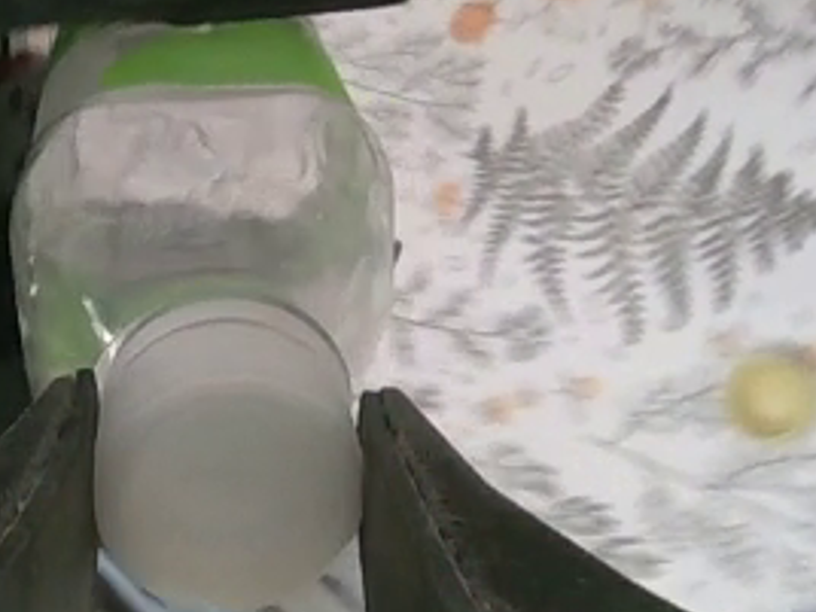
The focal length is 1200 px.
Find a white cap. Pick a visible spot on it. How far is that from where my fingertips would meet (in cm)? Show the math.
Where the fingertips would meet: at (235, 405), depth ≈ 14.9 cm
White cap: at (226, 446), depth ≈ 13.7 cm
Ahead = object depth - fingertip depth = 13.7 - 14.9 = -1.2 cm
Right of the fingertips ≈ -0.1 cm
Down from the fingertips ≈ 0.3 cm
Total distance = √(ahead² + right² + down²) = √((-1.2)² + (-0.1)² + 0.3²) = 1.2 cm
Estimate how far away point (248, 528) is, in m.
0.139
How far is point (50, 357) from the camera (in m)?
0.183
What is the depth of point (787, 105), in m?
0.432
